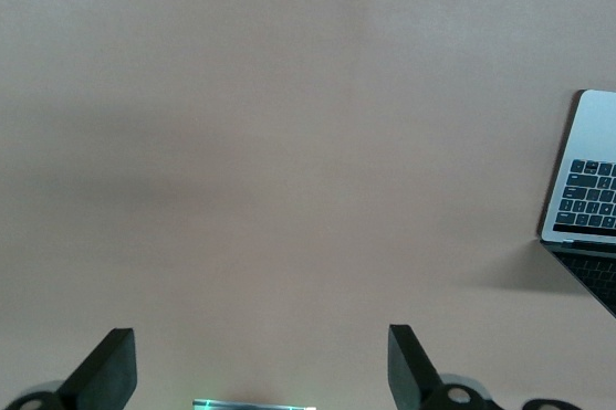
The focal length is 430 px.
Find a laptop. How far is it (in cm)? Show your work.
Position in the image: (591, 225)
Edges: (591, 90), (591, 292)
Apparent span = 292 − 90 = 202 px
Physical span ≈ 25.2 cm
Depth = focal length × physical span ÷ apparent span = 430 × 25.2 ÷ 202 = 53.6 cm
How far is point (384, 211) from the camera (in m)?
0.59
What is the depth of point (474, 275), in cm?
61.8
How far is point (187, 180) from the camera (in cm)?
57.9
